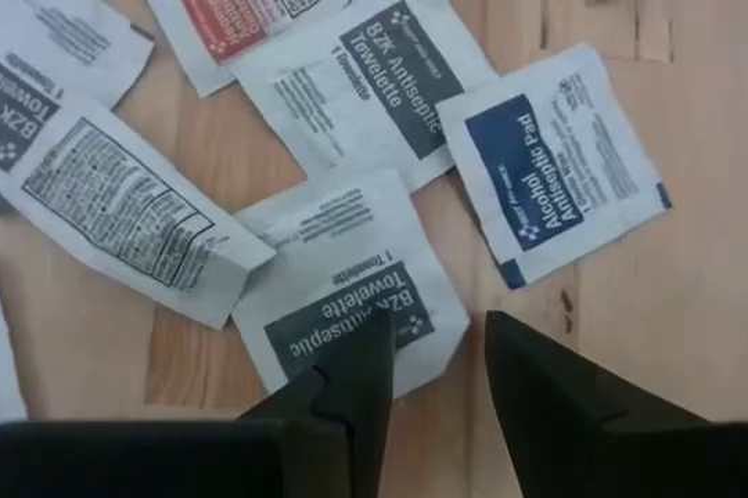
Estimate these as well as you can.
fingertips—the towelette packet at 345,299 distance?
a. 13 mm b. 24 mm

b.

